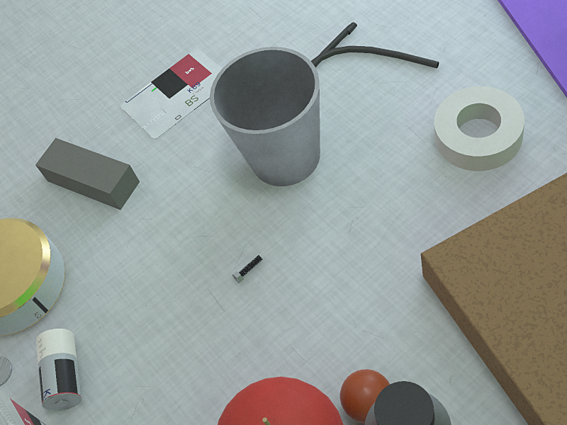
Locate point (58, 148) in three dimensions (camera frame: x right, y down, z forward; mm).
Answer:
(-180, -51, 671)

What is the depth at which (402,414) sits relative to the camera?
42.2 cm

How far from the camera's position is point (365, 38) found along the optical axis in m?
0.70

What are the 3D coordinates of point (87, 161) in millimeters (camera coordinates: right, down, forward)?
(-154, -40, 658)

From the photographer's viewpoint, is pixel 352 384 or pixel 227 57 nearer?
pixel 352 384

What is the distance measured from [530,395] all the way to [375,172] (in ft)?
0.69

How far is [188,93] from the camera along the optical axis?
27.84 inches

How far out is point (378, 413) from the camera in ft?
1.39

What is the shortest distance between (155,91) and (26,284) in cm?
21.0

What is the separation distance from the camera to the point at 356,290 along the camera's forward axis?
1.911 feet

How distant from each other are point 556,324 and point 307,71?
24.2 centimetres

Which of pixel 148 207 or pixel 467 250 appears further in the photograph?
pixel 148 207

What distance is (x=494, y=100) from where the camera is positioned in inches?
24.50

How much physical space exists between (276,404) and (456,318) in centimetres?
14.4

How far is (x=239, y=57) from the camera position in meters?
0.61

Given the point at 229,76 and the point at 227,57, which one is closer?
the point at 229,76

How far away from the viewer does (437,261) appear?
54.4cm
